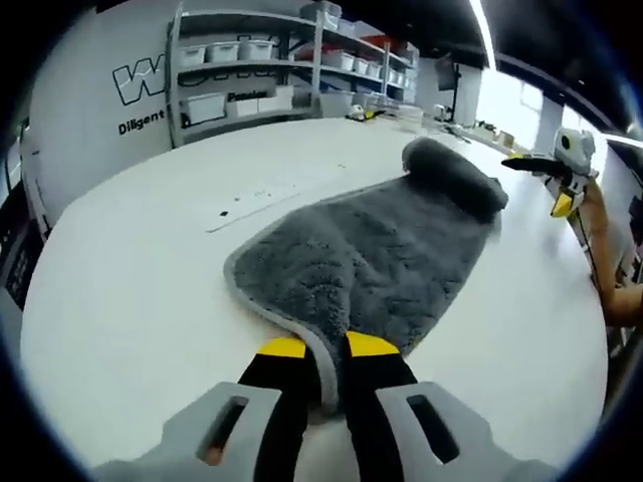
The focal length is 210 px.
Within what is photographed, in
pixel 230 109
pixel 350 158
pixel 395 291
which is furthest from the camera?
pixel 230 109

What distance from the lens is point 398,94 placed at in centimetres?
379.8

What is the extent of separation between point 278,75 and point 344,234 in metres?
2.995

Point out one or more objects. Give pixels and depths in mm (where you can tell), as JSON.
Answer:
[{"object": "white table", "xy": [131, 301]}, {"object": "pale dotted strip", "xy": [263, 199], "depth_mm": 270}, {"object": "thick roll", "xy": [455, 180], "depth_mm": 276}, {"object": "grey plush towel", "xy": [377, 251], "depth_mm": 166}]

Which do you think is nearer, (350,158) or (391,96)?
(350,158)

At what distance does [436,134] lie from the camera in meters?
1.042

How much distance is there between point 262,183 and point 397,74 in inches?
166.22

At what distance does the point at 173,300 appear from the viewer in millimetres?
140

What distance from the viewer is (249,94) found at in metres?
2.045

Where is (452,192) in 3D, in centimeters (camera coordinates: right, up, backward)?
(19.7, 7.5, -28.3)

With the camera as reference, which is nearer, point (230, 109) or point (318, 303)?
point (318, 303)

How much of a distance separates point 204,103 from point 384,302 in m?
2.192

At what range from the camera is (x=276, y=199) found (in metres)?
0.271

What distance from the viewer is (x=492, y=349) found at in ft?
0.370

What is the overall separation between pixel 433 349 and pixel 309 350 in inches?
3.63

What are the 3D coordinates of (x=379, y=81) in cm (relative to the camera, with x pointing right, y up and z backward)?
(87.8, 259.8, -268.9)

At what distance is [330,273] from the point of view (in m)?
0.136

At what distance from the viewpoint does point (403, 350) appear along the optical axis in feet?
0.376
